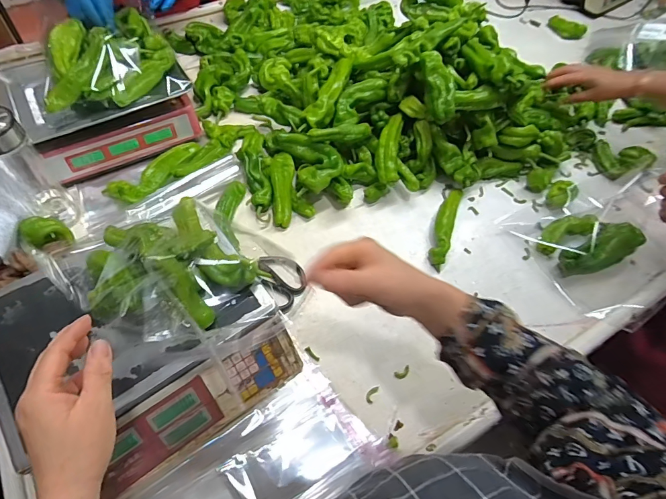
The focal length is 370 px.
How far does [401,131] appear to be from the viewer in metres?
0.773

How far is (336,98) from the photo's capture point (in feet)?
2.484

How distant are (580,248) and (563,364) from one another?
1.280ft

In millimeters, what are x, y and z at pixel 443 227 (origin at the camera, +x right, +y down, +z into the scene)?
(195, -40, 698)

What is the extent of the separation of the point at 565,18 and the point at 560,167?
1.498ft

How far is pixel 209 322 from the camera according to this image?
46.5 cm

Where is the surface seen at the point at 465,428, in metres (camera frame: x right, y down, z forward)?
(0.174, 0.239, 0.521)

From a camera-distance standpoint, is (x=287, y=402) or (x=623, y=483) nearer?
(x=623, y=483)

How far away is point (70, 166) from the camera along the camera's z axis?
2.205 ft

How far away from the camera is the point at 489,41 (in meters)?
0.807

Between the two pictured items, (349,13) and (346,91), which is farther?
(349,13)

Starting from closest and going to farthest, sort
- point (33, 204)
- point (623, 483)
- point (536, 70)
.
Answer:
point (623, 483) → point (33, 204) → point (536, 70)

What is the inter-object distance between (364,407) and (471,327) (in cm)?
26.0

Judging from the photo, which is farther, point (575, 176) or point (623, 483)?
point (575, 176)

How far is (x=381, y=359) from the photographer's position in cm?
59.4

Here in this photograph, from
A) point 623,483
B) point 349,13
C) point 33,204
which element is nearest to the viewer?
point 623,483

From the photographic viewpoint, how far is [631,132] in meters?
0.795

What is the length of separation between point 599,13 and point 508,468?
1.127 m

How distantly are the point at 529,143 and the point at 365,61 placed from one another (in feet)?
1.193

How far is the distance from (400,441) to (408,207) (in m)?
0.428

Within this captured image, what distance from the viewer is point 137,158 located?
737 mm

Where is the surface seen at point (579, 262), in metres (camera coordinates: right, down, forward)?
(0.398, 0.021, 0.654)

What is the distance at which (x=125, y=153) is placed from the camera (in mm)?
719
